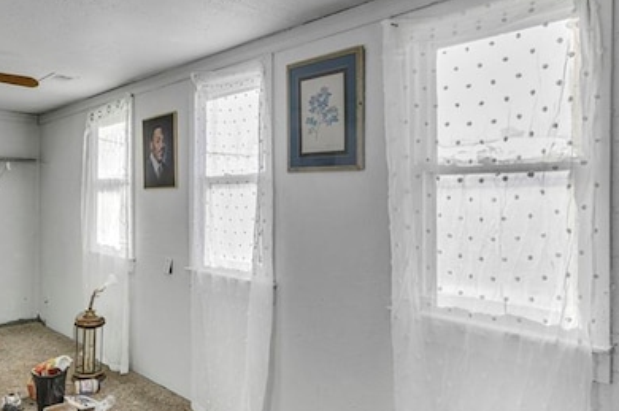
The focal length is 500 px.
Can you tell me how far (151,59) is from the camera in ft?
10.6

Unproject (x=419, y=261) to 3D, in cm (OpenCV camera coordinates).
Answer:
(45, 24, 219)

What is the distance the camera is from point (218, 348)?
304 centimetres

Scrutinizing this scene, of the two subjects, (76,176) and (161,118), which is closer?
(161,118)

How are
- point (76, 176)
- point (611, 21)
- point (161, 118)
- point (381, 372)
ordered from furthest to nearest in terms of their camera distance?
1. point (76, 176)
2. point (161, 118)
3. point (381, 372)
4. point (611, 21)

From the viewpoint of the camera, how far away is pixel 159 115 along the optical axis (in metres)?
3.60

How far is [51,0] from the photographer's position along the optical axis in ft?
7.26

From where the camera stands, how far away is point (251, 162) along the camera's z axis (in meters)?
2.98

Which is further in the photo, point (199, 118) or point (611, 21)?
point (199, 118)

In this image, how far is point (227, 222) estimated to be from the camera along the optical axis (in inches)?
123

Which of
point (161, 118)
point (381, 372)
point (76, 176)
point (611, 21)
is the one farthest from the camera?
point (76, 176)

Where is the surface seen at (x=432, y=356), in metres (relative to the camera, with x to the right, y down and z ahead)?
(0.50, 0.63, 2.17)

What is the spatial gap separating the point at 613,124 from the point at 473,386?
1.07m

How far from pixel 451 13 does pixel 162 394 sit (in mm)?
3005

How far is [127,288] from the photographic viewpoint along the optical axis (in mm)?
3820

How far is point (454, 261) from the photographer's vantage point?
7.03 ft

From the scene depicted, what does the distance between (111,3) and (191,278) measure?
1.80m

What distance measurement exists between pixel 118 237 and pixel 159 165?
2.84 feet

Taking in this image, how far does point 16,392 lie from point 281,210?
2391 millimetres

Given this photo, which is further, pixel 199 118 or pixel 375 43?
pixel 199 118

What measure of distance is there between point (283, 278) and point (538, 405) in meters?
1.33

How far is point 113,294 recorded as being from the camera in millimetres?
3909

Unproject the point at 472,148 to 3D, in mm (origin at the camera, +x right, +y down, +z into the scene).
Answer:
(626, -224, 2085)
